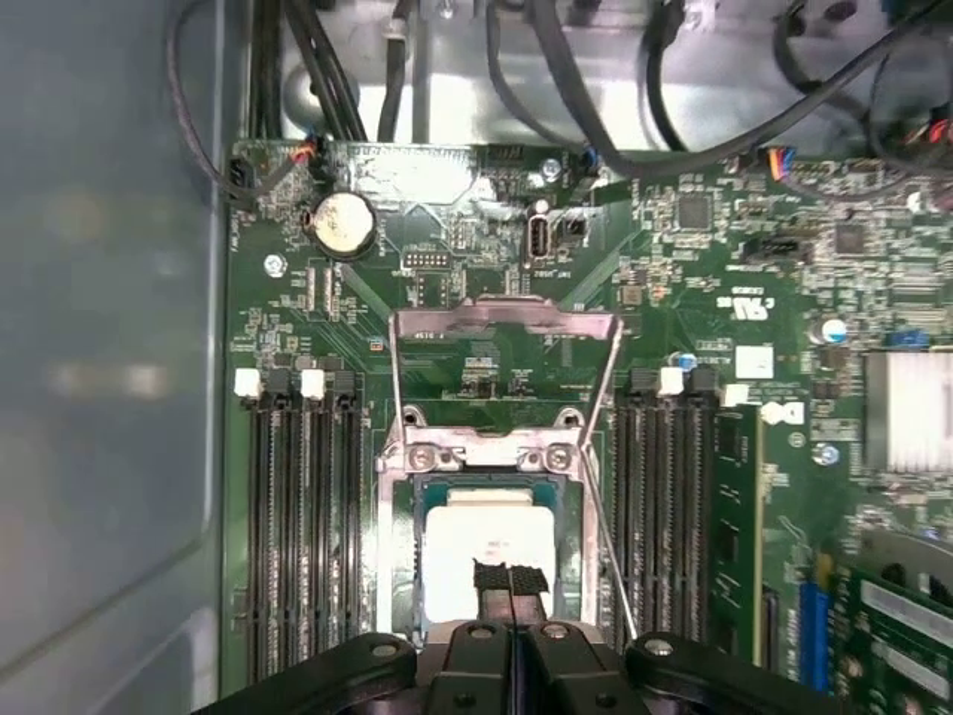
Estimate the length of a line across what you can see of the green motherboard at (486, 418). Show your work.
Physical size ~ 22.7 cm
Edges: (227, 418), (865, 418)
Size in the image = 865 - 227 = 638 px
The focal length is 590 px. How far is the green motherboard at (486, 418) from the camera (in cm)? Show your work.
Distance from the camera = focal length * physical size / size in the image = 590 * 22.7 / 638 = 21.0 cm
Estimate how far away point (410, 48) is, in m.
0.221
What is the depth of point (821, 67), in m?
0.229
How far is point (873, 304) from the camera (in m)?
0.213
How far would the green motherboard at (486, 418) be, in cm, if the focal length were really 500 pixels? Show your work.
Distance from the camera = focal length * physical size / size in the image = 500 * 22.7 / 638 = 17.8 cm
